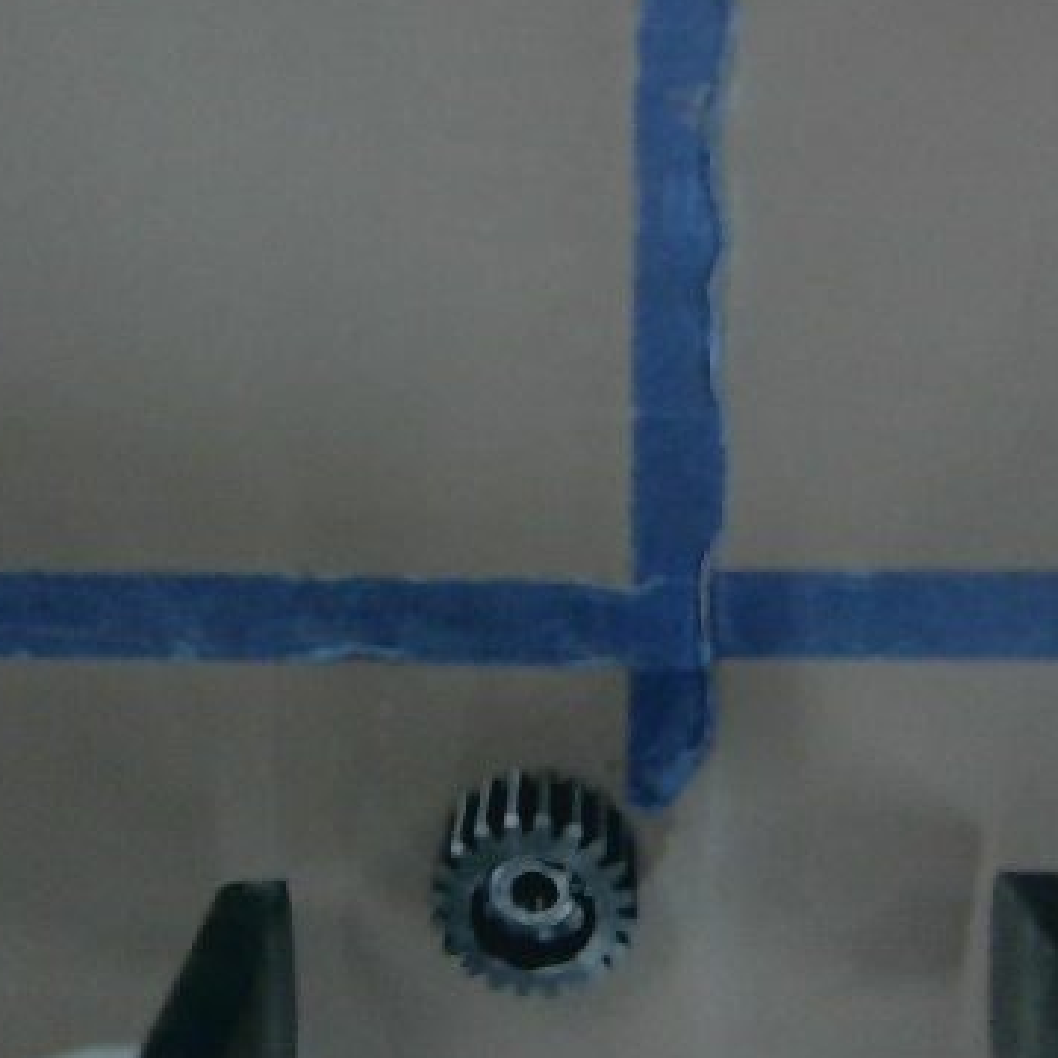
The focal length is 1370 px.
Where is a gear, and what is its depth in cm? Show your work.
Pixel: (537, 909)
Edge pixels: (534, 776), (534, 991)
Apparent span = 991 − 776 = 215 px
Physical span ≈ 2.3 cm
Depth = focal length × physical span / apparent span = 1370 × 2.3 / 215 = 14.7 cm
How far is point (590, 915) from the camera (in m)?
0.147
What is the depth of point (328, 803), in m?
0.153
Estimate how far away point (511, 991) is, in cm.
15.7
